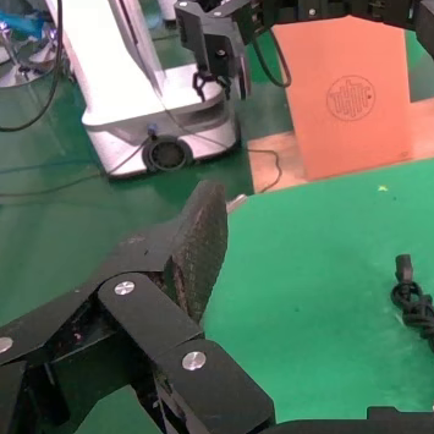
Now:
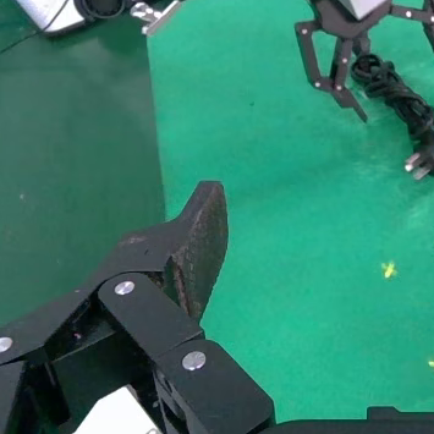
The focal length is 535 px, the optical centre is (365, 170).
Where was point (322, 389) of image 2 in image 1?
out of view
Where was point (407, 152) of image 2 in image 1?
out of view
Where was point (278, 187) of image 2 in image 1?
[307, 405]
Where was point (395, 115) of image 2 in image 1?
[426, 346]
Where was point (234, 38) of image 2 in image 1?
[287, 241]
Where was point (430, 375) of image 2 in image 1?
out of view
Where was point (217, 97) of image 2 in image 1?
[263, 298]
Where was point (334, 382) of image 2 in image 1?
out of view
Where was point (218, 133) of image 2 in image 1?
[259, 336]
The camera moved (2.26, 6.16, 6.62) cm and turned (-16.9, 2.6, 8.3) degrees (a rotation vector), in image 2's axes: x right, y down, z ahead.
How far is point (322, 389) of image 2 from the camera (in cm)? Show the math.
In image 1: out of view, so can't triangulate
Estimated depth ≈ 38.5 cm
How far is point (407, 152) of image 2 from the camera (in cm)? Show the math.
In image 1: out of view, so can't triangulate
Estimated depth ≈ 51.3 cm
